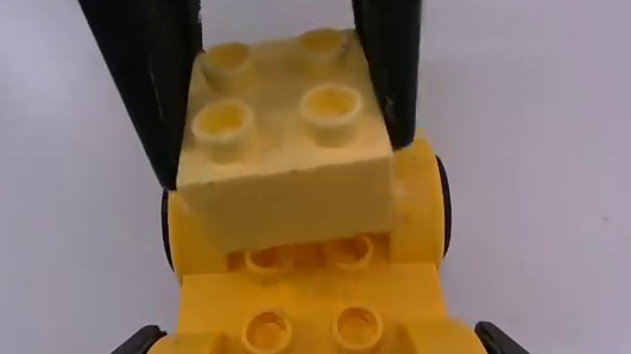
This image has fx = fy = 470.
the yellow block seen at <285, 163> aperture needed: 32 mm
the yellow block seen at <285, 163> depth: 72 mm
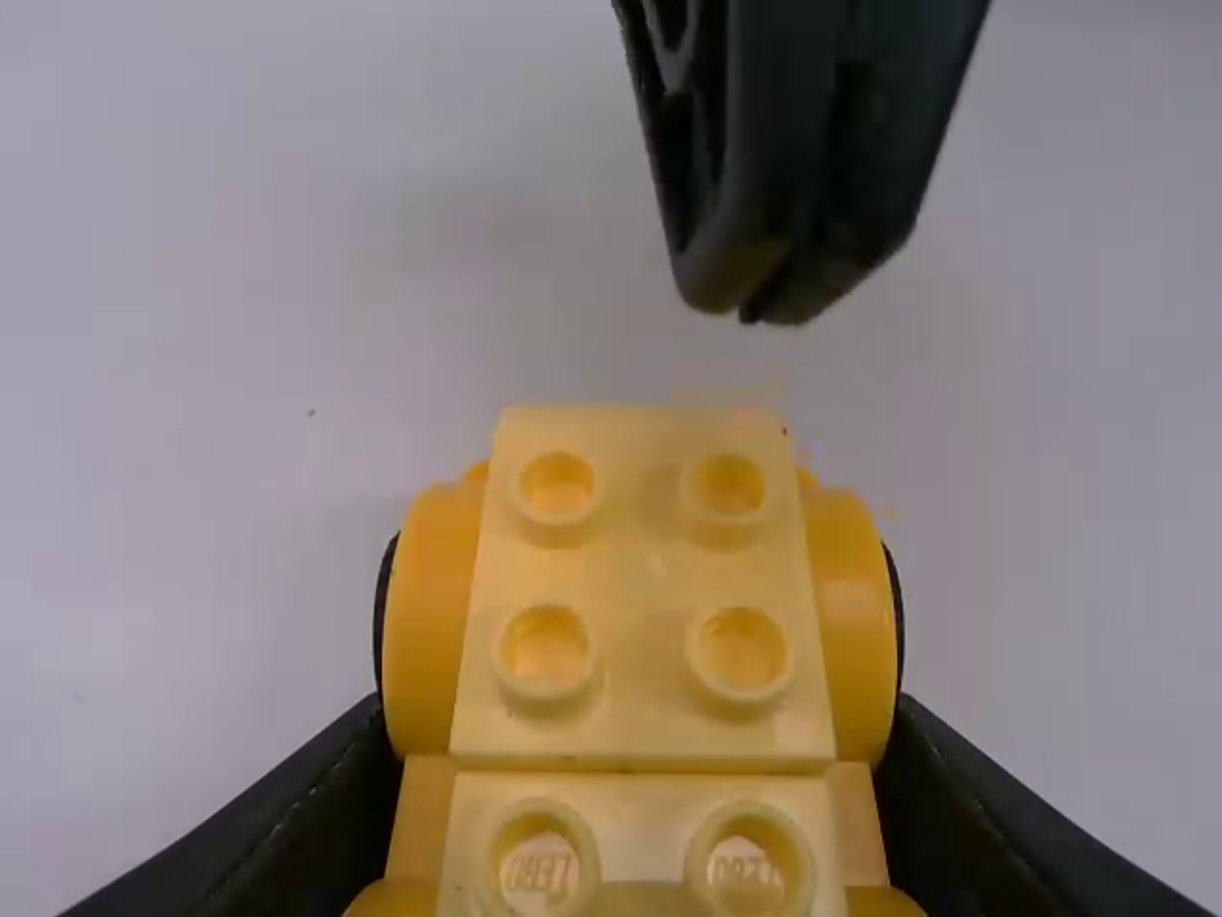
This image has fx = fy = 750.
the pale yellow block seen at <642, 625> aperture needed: 32 mm
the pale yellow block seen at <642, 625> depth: 67 mm
